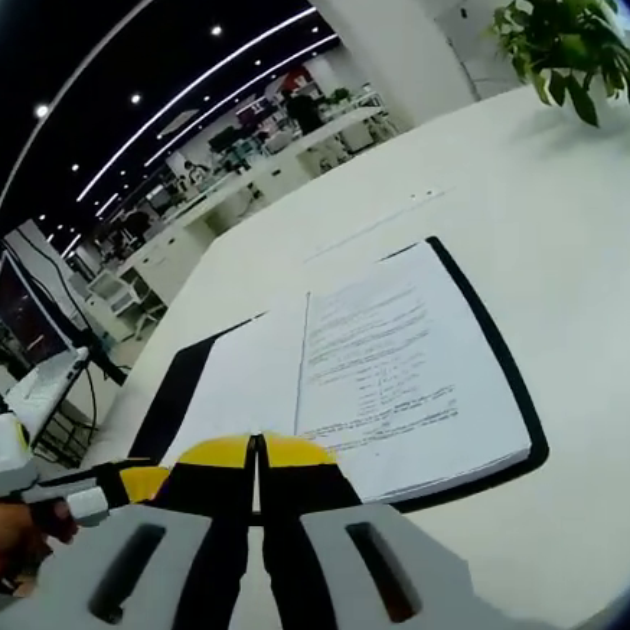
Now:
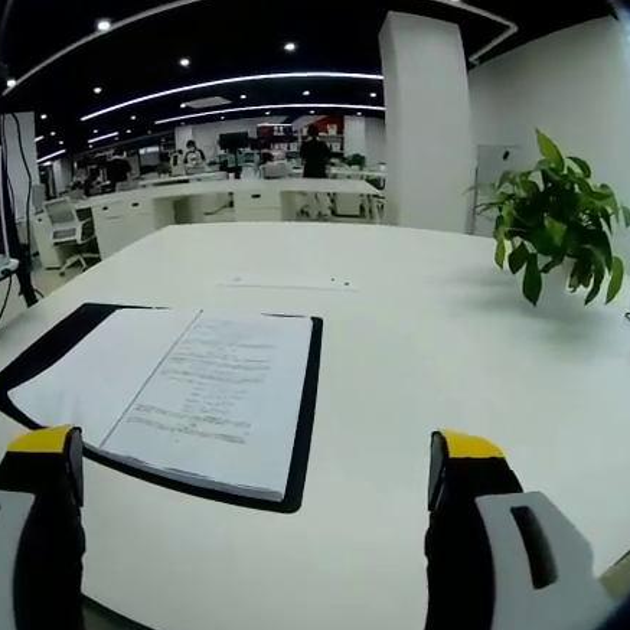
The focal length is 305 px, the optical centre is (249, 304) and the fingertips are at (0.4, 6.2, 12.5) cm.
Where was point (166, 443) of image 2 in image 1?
[366, 463]
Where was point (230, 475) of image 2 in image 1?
[463, 462]
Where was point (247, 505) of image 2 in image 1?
[496, 483]
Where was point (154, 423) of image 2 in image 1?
[338, 445]
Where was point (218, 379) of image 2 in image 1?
[380, 356]
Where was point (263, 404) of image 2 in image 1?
[448, 355]
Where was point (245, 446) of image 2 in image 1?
[460, 415]
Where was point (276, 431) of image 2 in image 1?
[482, 378]
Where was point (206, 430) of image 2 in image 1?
[405, 422]
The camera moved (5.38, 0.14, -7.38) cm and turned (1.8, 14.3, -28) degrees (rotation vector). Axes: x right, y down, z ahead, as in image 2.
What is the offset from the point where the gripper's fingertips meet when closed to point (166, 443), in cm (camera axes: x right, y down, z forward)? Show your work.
In image 1: (366, 463)
Lens distortion: too large to triangulate
Estimated depth ≈ 26.4 cm
Right of the camera ≈ -8.0 cm
Down from the camera ≈ 13.4 cm
Offset = (right, down, depth) - fingertips = (-8.0, 13.4, 26.4) - (0.4, 6.2, 12.5) = (-8.4, 7.2, 13.9) cm
Between the fingers? no
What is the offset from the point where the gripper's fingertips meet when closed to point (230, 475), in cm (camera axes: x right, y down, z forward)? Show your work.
In image 1: (463, 462)
Lens distortion: too large to triangulate
Estimated depth ≈ 23.1 cm
Right of the camera ≈ -1.6 cm
Down from the camera ≈ 14.6 cm
Offset = (right, down, depth) - fingertips = (-1.6, 14.6, 23.1) - (0.4, 6.2, 12.5) = (-2.0, 8.4, 10.6) cm
Between the fingers? no
